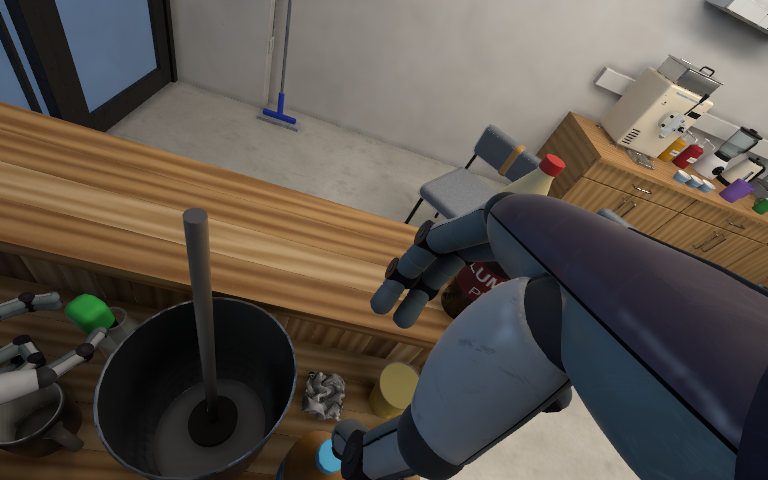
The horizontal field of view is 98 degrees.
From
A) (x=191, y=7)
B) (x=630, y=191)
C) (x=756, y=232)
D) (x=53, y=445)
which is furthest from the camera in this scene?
(x=756, y=232)

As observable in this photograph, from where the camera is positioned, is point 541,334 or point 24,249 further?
point 24,249

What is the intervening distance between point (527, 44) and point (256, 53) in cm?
180.1

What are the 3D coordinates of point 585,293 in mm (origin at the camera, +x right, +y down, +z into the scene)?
(41, 11, 68)

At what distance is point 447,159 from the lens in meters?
2.89

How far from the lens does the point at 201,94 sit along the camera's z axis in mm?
2407

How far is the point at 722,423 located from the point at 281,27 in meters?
2.74

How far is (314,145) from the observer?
245.7cm

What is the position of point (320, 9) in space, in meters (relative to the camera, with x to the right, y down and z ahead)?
(-0.407, -1.479, 2.166)

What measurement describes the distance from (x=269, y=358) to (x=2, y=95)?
5.562 ft

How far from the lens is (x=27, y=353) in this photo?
1.303 ft

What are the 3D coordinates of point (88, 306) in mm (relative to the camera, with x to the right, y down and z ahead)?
(-368, 83, 421)

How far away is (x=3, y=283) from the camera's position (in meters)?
0.59

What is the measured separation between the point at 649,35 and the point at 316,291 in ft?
9.15

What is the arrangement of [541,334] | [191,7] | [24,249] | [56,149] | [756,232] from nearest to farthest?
[541,334] < [24,249] < [56,149] < [191,7] < [756,232]

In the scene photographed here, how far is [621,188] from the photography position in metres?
2.26

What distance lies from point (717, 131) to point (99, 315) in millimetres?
3635

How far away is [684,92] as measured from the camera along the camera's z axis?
2.02 m

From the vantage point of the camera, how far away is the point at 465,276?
517 millimetres

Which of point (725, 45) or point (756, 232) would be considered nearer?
point (725, 45)

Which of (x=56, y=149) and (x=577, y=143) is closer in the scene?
(x=56, y=149)

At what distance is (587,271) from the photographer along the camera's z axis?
0.233ft

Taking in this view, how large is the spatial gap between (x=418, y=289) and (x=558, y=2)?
2.59 metres
